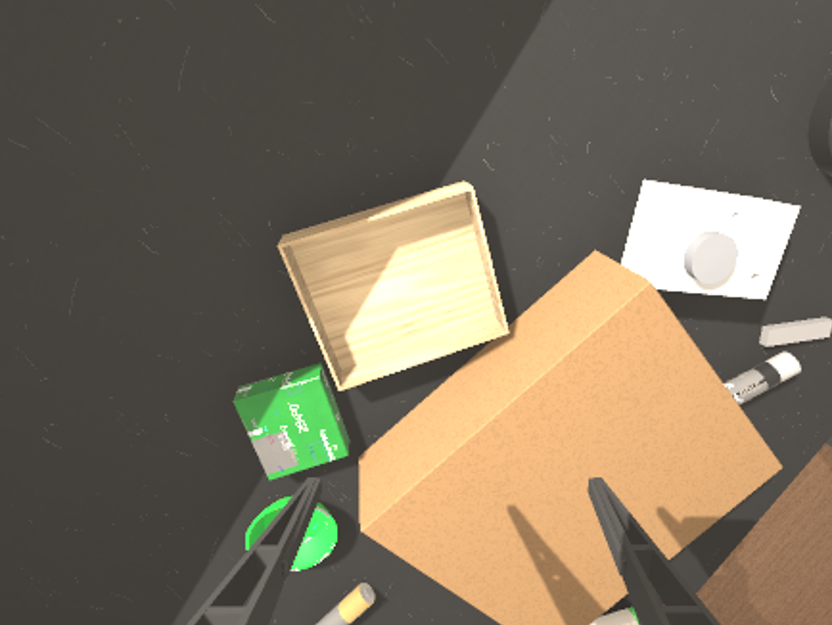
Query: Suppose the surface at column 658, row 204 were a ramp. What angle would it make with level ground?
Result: around 90°
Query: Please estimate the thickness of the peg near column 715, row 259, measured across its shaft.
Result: around 1.4 inches
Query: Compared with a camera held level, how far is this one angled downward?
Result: around 66°
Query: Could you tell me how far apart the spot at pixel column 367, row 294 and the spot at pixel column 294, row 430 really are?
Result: around 4.2 inches
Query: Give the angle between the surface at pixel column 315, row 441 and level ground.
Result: around 0°
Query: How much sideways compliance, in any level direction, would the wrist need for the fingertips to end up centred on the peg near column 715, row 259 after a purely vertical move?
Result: around 8.3 inches
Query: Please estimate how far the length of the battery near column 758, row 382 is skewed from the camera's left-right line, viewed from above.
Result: around 26°
